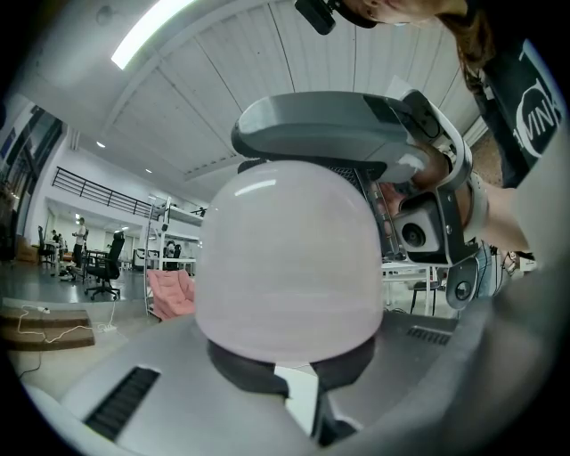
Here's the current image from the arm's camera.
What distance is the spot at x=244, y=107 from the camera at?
1.34m.
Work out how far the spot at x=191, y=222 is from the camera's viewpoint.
2.57m.
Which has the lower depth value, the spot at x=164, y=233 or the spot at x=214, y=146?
The spot at x=164, y=233.
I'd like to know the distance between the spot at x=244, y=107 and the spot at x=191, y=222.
2.42m.
